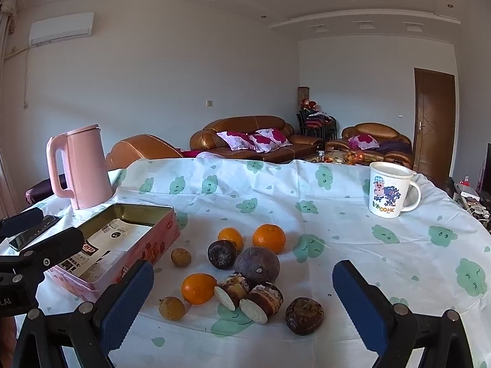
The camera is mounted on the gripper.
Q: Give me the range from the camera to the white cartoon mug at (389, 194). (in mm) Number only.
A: 349
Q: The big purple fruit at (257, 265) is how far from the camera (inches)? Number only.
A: 8.7
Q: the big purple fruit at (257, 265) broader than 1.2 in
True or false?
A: true
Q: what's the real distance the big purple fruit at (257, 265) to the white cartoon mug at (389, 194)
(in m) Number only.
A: 0.306
